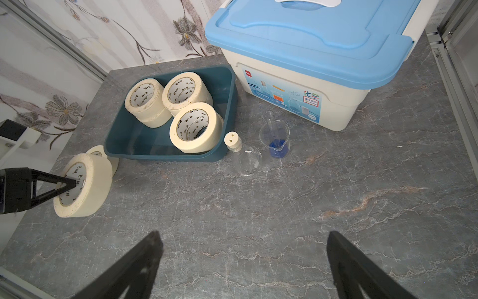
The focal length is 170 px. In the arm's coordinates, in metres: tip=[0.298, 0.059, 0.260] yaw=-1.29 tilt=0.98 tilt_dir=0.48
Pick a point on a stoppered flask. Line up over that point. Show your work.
Stoppered flask: pixel (246, 160)
Spot straight below the gripper: (283, 241)
Error right in the image ≈ -0.068 m
Error up in the image ≈ 0.155 m
Image right, in the arm's axes = (cos(yaw), sin(yaw)) = (cos(-1.29), sin(-1.29)) = (0.277, -0.961)
Image up, in the arm's axes = (-sin(yaw), cos(yaw)) = (0.961, 0.277)
Move = error right * image right + error up * image up = -0.068 * (0.277, -0.961) + 0.155 * (0.961, 0.277) = (0.130, 0.108) m
New position = tip + move = (0.298, 0.059) + (0.130, 0.108) = (0.428, 0.167) m
Length of the move = sqrt(0.130^2 + 0.108^2) = 0.169 m
Lined up before moving (within 0.02 m)? 0.169 >= 0.02, so no
